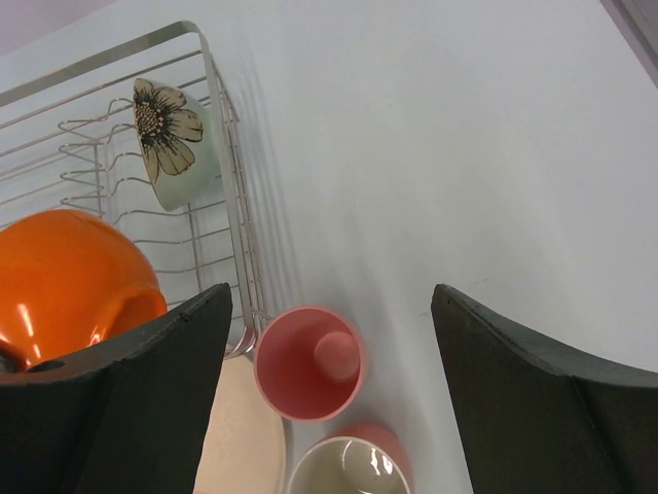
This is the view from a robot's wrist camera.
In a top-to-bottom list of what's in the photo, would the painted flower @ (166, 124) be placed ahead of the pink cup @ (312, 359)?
Yes
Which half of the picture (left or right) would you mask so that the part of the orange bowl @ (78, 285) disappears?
Left
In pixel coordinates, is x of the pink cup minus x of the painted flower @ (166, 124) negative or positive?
Positive
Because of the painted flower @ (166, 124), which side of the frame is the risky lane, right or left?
Left
